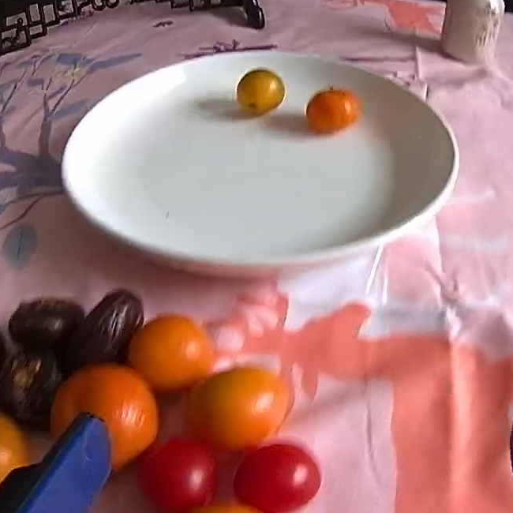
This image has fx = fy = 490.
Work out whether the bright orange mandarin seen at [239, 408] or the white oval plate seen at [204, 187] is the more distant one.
white oval plate
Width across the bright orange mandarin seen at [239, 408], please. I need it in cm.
4.1
